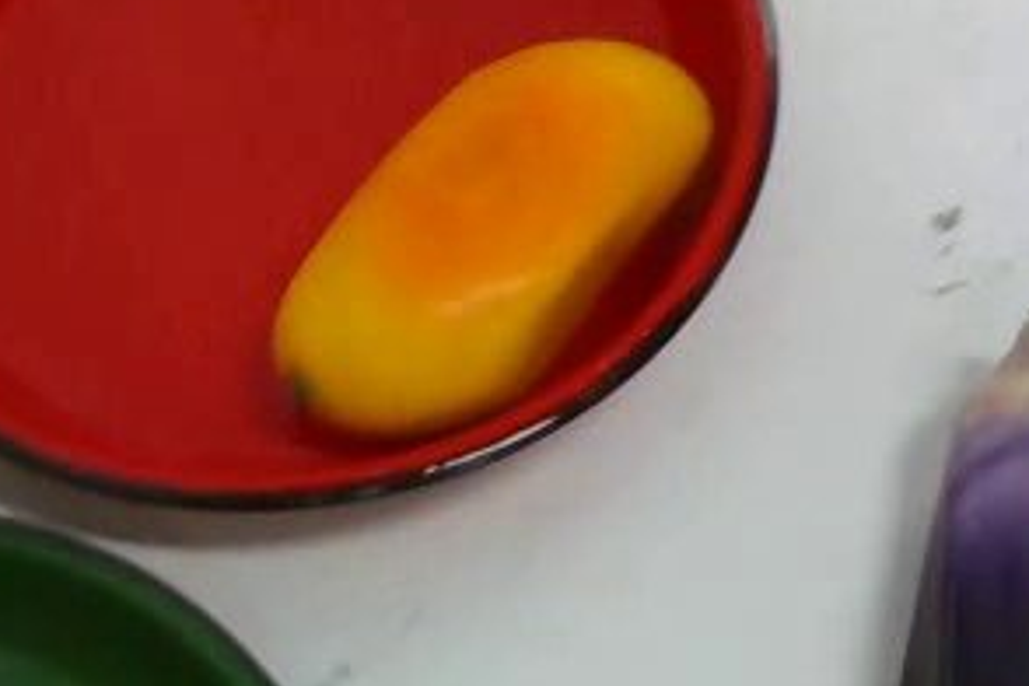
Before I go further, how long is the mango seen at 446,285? 11.5 centimetres
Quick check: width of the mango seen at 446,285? 5.7 centimetres
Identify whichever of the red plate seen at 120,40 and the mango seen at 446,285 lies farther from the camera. the red plate
